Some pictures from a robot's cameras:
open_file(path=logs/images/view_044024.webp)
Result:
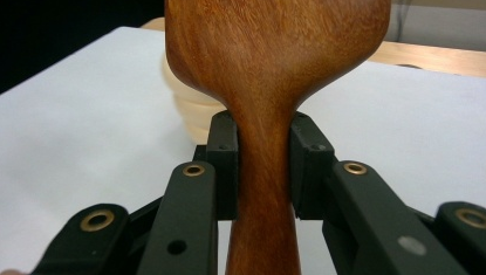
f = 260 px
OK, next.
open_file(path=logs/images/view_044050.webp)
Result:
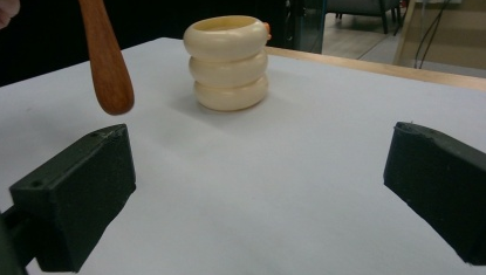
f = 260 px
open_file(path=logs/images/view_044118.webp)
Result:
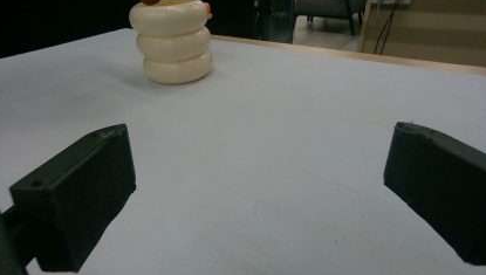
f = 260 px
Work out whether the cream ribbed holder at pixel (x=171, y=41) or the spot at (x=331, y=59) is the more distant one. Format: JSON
{"result": "spot at (x=331, y=59)"}
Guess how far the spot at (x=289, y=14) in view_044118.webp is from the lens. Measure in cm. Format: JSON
{"result_cm": 207.6}
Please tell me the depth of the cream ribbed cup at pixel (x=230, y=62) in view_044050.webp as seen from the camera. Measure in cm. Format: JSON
{"result_cm": 29.2}
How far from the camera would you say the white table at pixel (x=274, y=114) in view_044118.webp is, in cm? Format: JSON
{"result_cm": 28.0}
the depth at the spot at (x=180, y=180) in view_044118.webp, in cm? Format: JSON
{"result_cm": 20.3}
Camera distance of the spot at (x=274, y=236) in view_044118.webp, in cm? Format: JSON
{"result_cm": 15.8}
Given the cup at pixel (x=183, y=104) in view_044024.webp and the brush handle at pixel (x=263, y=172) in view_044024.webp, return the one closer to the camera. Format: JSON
{"result": "brush handle"}
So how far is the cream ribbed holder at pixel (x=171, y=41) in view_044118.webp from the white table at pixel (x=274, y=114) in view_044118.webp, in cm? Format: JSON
{"result_cm": 16.2}
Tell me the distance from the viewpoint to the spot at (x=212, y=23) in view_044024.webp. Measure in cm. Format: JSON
{"result_cm": 8.1}
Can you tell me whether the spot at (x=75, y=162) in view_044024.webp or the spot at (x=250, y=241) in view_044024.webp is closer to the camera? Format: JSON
{"result": "spot at (x=250, y=241) in view_044024.webp"}
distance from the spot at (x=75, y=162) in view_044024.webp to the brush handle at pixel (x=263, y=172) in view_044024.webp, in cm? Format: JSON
{"result_cm": 27.6}
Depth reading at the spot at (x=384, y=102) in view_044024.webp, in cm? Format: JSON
{"result_cm": 28.7}
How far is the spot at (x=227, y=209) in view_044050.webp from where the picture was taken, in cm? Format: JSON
{"result_cm": 20.6}
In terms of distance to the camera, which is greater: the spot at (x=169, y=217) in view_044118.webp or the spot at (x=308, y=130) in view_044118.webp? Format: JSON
{"result": "spot at (x=308, y=130) in view_044118.webp"}
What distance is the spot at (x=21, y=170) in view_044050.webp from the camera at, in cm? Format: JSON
{"result_cm": 26.5}
